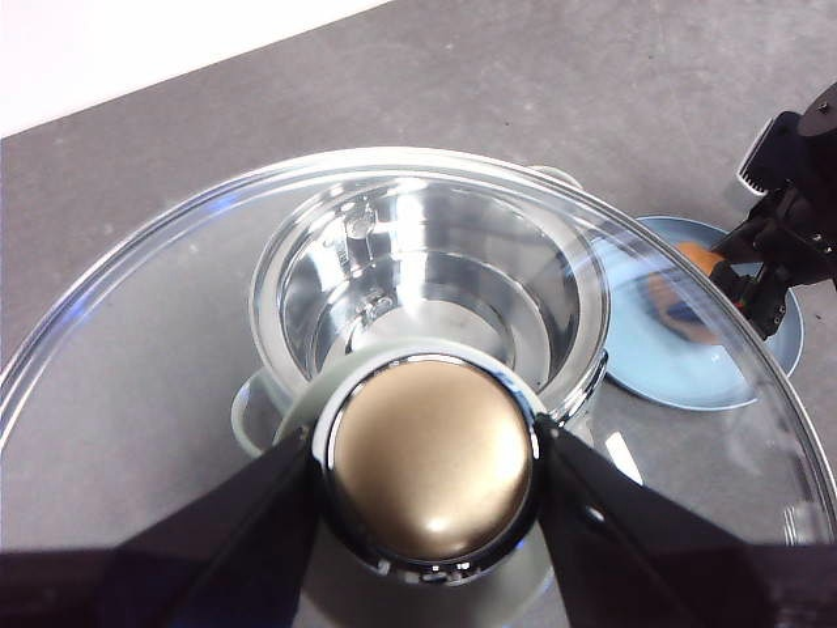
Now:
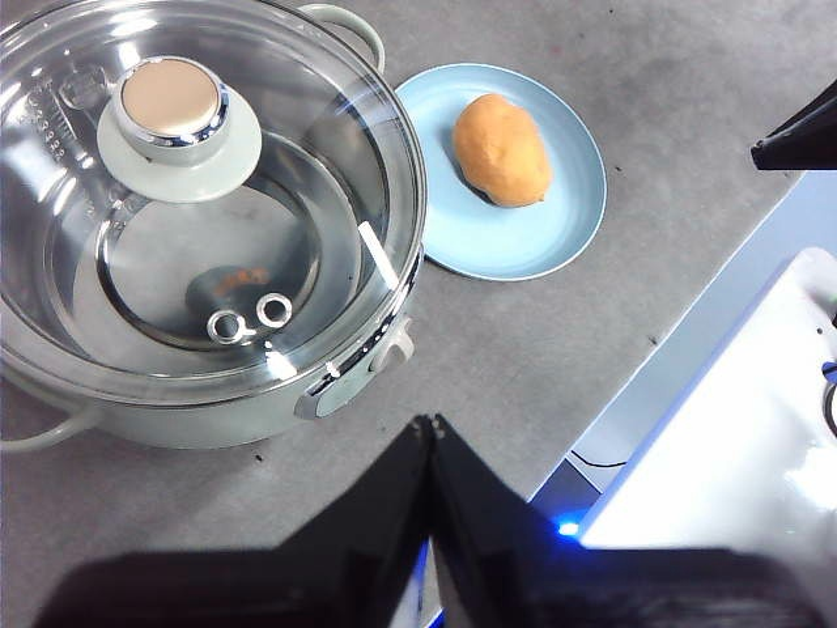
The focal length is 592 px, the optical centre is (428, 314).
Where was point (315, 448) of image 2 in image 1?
hidden
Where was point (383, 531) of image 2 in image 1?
on the gripper
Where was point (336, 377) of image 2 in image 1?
hidden
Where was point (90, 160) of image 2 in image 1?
[359, 272]
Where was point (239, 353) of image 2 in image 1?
hidden
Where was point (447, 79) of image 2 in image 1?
hidden
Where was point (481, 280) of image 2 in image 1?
[667, 407]
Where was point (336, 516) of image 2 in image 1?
on the gripper
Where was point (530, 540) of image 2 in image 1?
on the gripper
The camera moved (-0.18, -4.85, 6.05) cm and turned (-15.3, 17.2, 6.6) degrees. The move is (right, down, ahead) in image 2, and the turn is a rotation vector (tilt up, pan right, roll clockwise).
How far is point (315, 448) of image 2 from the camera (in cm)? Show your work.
Same point in image 1: hidden, so can't triangulate
Depth by eye ≈ 40.6 cm
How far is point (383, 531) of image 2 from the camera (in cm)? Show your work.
Same point in image 1: it moves with the camera, so can't triangulate
Depth by eye ≈ 8.3 cm
